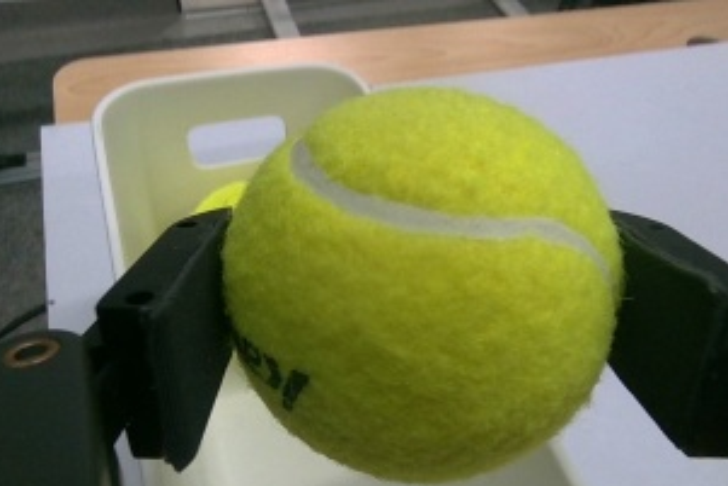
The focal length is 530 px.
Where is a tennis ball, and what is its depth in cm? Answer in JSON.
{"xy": [424, 255], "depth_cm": 7.3}
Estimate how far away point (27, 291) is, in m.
1.02
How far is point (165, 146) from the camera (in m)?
0.21
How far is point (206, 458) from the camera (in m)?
0.21
